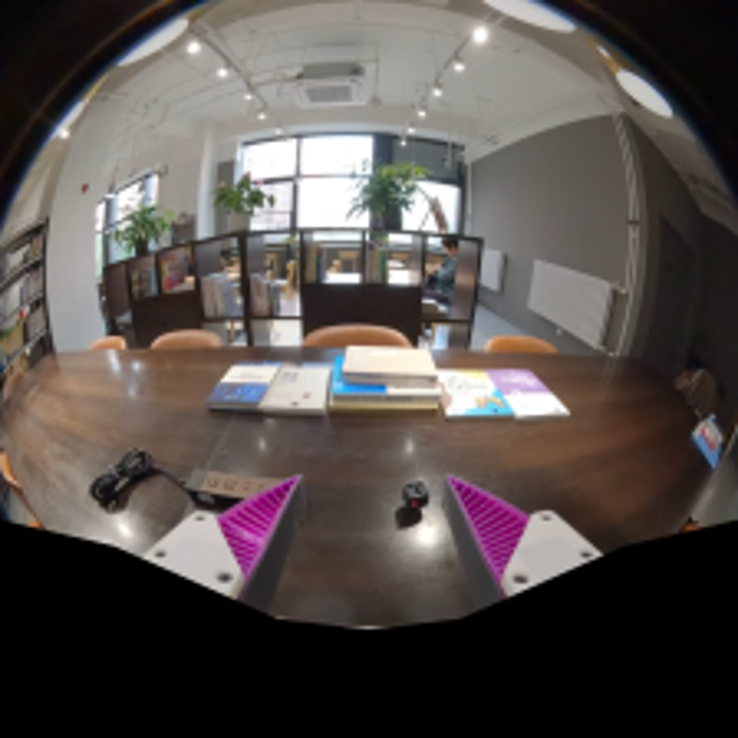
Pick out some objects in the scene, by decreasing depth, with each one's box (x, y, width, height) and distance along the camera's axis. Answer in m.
- white radiator: [481, 250, 23, 40], 4.681 m
- white radiator: [527, 260, 86, 89], 2.500 m
- green potted plant: [214, 171, 63, 60], 1.717 m
- green potted plant: [346, 161, 82, 66], 1.607 m
- orange chair: [484, 336, 73, 17], 1.151 m
- orange chair: [303, 326, 109, 23], 1.112 m
- orange chair: [152, 329, 72, 20], 1.094 m
- book: [438, 369, 76, 49], 0.779 m
- book: [488, 369, 82, 49], 0.778 m
- book: [260, 366, 73, 49], 0.753 m
- book: [204, 362, 76, 50], 0.749 m
- book: [343, 346, 95, 43], 0.747 m
- book: [329, 356, 112, 53], 0.690 m
- small black object: [402, 481, 26, 30], 0.427 m

